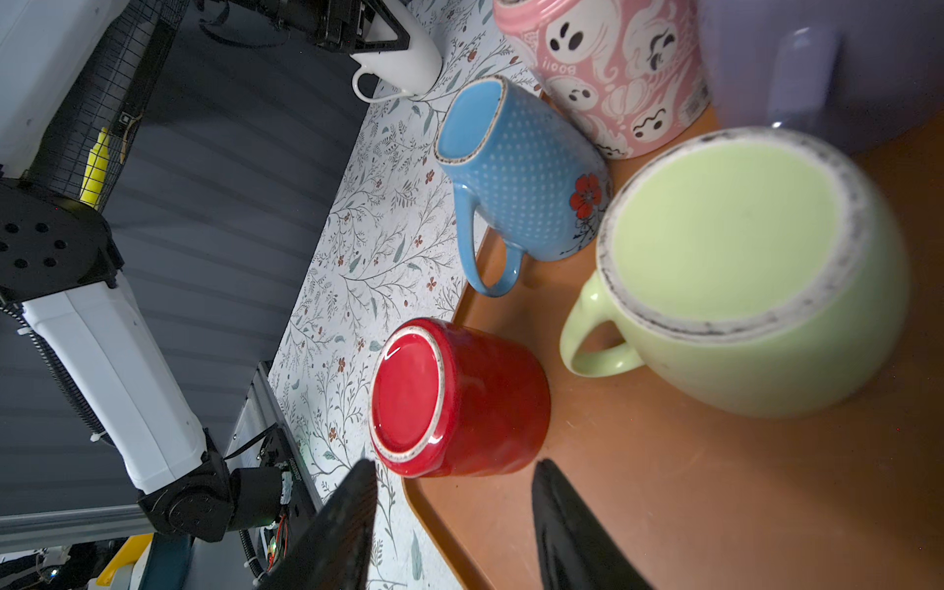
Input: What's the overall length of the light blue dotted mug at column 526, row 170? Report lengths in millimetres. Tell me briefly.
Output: 118 millimeters end to end.
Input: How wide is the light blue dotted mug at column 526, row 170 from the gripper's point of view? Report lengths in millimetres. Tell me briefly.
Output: Around 84 millimeters across.
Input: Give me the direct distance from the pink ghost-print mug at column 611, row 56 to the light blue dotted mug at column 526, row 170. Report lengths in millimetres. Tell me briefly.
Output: 62 millimeters
